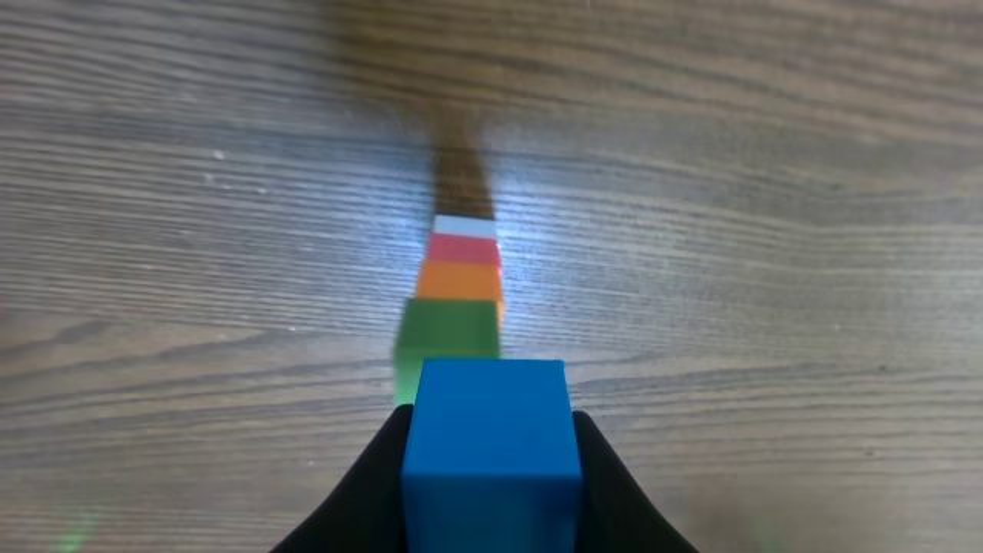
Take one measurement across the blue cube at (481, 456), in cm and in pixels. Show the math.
Real size ~ 2.5 cm
Edge pixels: (406, 456), (578, 456)
Size in pixels = 578 - 406 = 172 px
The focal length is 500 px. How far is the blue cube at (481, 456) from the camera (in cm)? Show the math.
Distance from the camera = focal length * real size / size in pixels = 500 * 2.5 / 172 = 7.3 cm
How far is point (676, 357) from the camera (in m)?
0.247
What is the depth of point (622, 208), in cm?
21.3
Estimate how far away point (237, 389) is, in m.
0.241
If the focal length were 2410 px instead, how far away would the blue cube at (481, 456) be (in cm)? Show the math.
Distance from the camera = focal length * real size / size in pixels = 2410 * 2.5 / 172 = 35.0 cm
